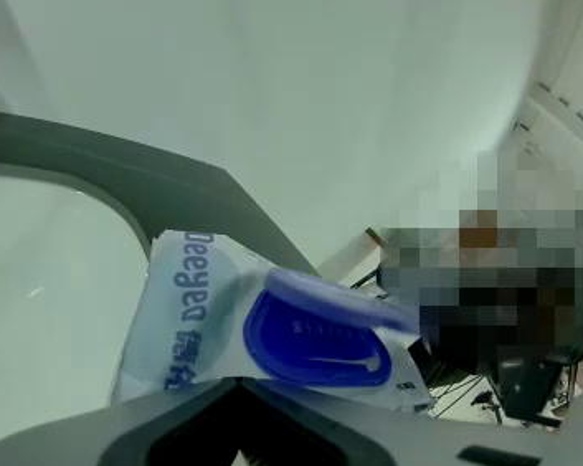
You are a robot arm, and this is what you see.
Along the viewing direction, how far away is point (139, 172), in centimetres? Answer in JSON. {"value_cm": 19.9}
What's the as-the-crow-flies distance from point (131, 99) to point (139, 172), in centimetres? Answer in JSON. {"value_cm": 8.9}
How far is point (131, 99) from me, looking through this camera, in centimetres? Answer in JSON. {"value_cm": 21.1}
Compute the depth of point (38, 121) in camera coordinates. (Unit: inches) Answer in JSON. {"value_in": 5.9}
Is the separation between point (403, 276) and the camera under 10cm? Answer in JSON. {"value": false}
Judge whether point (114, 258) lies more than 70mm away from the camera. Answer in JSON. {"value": true}
